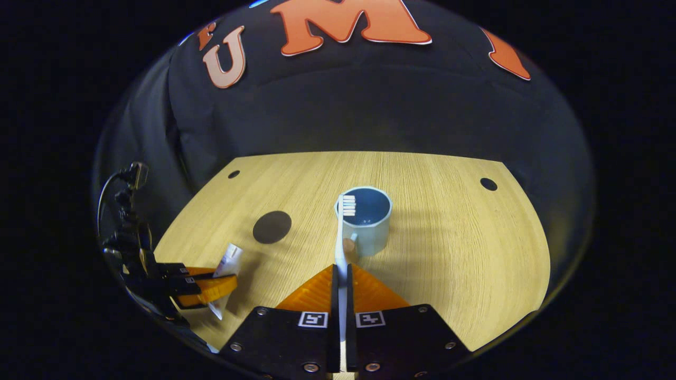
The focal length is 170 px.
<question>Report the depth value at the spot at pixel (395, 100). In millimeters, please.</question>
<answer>roughly 328 mm</answer>
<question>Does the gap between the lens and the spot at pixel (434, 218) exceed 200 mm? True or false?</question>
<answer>true</answer>
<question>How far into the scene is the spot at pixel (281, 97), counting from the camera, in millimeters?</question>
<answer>roughly 392 mm</answer>
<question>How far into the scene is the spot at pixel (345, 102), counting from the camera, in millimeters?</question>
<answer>roughly 371 mm</answer>
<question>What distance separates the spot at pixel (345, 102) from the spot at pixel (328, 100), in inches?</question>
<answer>roughly 1.8 in</answer>
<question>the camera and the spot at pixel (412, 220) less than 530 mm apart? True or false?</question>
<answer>true</answer>
